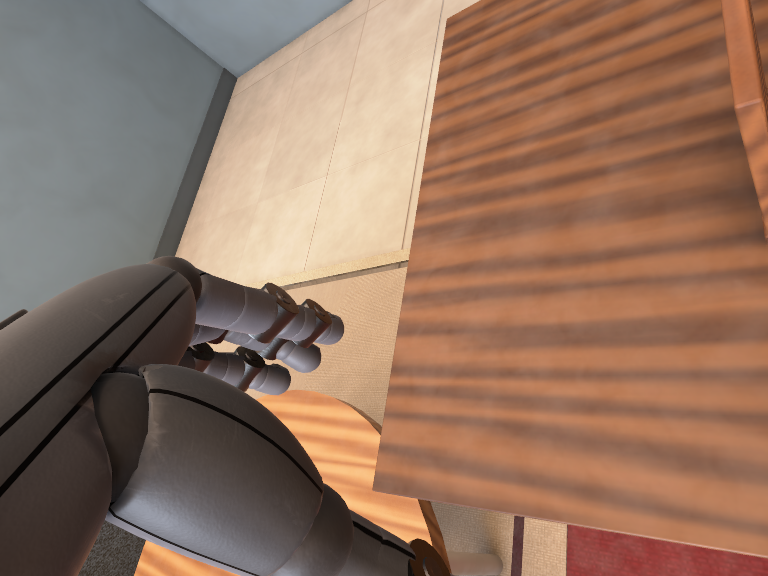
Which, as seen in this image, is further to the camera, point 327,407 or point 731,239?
point 327,407

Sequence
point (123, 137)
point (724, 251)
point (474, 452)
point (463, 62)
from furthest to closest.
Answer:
point (123, 137) → point (463, 62) → point (474, 452) → point (724, 251)

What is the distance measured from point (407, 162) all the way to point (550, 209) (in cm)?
159.5

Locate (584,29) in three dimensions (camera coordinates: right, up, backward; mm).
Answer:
(238, 307, -603)

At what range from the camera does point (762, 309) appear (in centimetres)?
37.8

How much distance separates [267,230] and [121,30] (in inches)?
68.85

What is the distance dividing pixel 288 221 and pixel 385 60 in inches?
36.38

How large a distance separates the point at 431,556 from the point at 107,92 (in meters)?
3.572

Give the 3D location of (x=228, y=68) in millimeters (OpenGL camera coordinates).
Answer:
(-1128, 1592, -3686)

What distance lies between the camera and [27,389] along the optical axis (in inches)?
2.51

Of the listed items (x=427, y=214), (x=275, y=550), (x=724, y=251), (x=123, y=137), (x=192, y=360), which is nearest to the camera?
(x=275, y=550)

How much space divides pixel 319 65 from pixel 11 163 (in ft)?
5.595

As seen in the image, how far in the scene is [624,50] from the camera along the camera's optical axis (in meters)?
0.553

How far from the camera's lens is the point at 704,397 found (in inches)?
14.93

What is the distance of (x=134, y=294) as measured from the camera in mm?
92

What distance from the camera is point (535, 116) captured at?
59.8 centimetres

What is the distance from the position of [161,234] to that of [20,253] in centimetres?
76.1

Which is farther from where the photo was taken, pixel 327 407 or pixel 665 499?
pixel 327 407

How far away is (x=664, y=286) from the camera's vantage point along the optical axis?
429mm

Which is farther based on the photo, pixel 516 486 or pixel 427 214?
pixel 427 214

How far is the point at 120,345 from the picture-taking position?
0.080 meters

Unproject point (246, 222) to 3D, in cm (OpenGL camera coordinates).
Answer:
(-74.9, 35.7, -276.7)

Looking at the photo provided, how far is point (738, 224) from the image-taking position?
411 millimetres
